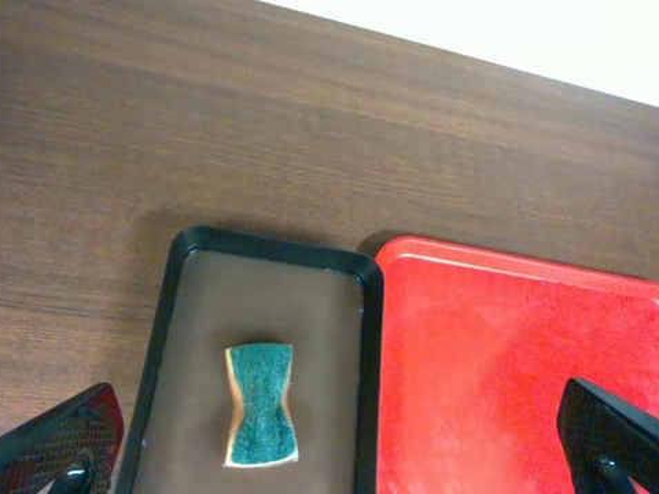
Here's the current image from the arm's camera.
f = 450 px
[request] Checking: how far is the surface at 3,463 from my camera right now? Report lengths in meters.
[reply] 0.065 m
[request] Checking: how far is the surface at 412,323 from my camera right now? Report lengths in meters.
[reply] 0.442 m
[request] Checking: how far is the surface at 224,441 from my camera right now? Report lengths in meters.
[reply] 0.360 m
[request] Checking: how far is the surface at 420,231 from my camera right now? Report lengths in meters.
[reply] 0.488 m
